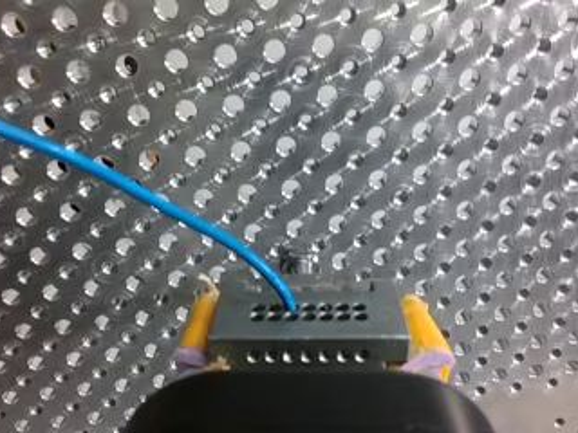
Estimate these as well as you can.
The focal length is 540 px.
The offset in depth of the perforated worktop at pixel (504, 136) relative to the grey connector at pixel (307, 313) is 4.6 inches.
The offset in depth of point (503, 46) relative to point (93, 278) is -1.5 inches.
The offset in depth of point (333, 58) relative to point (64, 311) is -1.8 inches.
